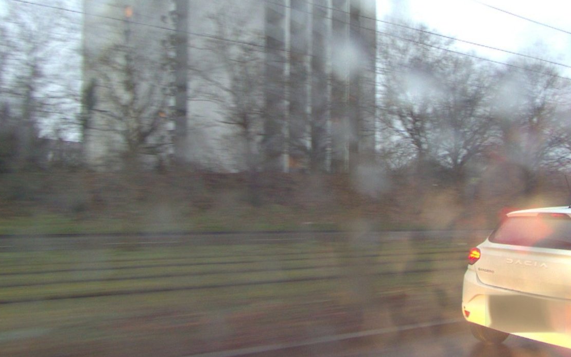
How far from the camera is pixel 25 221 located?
21513 millimetres

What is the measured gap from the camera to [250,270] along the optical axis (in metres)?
9.93

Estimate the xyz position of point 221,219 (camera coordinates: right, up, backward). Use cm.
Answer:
(-335, -208, -2629)

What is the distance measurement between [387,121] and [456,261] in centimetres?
1573

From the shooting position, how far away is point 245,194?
97.5 feet

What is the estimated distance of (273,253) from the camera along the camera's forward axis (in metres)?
13.2

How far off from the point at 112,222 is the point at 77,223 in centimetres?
154

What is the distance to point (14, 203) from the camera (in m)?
22.4

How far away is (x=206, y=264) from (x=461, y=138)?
29444 mm

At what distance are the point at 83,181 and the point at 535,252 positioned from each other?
25048 mm

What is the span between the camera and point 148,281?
829cm

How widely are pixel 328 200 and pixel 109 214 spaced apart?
13982mm

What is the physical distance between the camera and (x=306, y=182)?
33.8 metres

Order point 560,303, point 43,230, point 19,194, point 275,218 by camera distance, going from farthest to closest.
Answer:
point 275,218 → point 19,194 → point 43,230 → point 560,303

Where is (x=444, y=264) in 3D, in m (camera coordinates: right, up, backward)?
(1.44, -0.76, -4.65)

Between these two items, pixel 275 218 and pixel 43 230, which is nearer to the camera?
pixel 43 230

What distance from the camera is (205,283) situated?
319 inches

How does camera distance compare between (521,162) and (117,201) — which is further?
(521,162)

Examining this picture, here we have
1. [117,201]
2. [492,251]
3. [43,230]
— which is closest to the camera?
[492,251]

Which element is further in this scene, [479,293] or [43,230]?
[43,230]

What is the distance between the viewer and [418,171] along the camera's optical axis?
36463 mm

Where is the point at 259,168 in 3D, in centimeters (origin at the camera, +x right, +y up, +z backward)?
(-180, 64, -3404)

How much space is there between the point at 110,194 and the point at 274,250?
1434 cm
